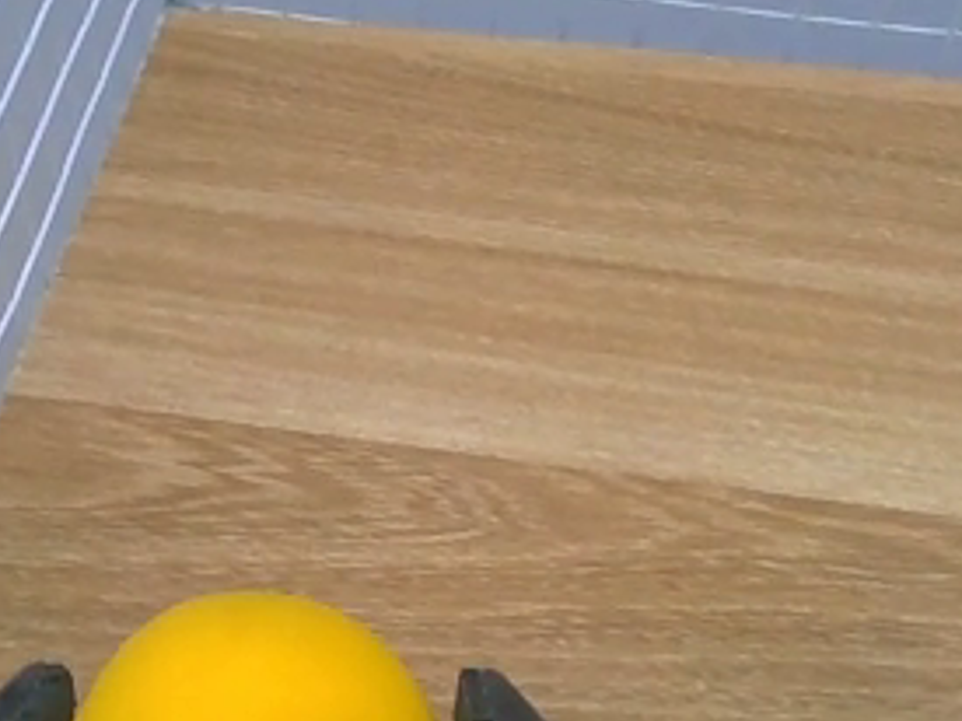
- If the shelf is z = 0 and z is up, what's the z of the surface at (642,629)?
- Its height is 0.0 centimetres.
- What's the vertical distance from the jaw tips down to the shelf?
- The drop is 1.9 centimetres.
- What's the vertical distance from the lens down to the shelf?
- It's 15.2 centimetres up.
